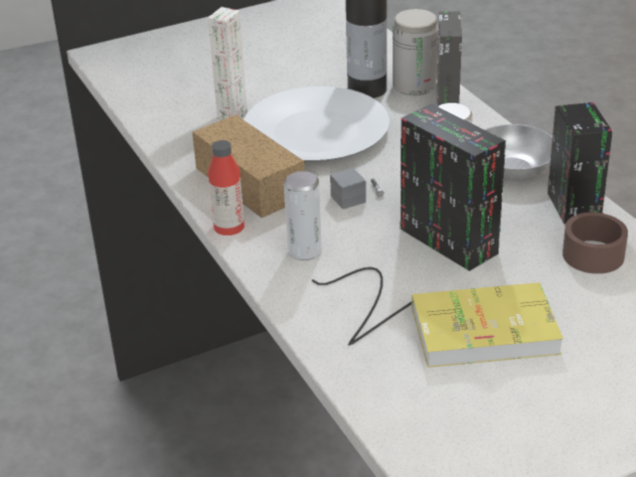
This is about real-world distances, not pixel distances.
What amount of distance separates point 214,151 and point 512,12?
304.6cm

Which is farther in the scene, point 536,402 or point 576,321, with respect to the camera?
point 576,321

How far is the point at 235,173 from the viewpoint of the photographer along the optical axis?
6.074 ft

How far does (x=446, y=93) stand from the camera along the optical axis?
7.001ft

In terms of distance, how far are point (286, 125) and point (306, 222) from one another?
1.372 feet

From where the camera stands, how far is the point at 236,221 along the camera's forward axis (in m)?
1.896

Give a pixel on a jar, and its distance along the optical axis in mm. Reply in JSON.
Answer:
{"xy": [414, 52], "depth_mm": 2199}

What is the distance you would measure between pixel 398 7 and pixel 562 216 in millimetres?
2949

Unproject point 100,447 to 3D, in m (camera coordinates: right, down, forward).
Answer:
(-0.509, 0.490, 2.806)

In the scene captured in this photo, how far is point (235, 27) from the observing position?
2103mm

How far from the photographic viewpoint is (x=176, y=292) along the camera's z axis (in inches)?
115.18

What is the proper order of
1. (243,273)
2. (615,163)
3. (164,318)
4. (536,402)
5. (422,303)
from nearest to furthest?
(536,402) < (422,303) < (243,273) < (164,318) < (615,163)

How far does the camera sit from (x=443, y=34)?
207.6cm

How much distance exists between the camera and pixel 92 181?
2.654 meters

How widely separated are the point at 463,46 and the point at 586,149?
266.6 cm

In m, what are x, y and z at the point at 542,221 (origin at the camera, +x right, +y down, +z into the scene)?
(0.358, -0.028, 1.910)

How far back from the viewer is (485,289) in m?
1.725

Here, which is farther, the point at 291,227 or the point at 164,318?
the point at 164,318
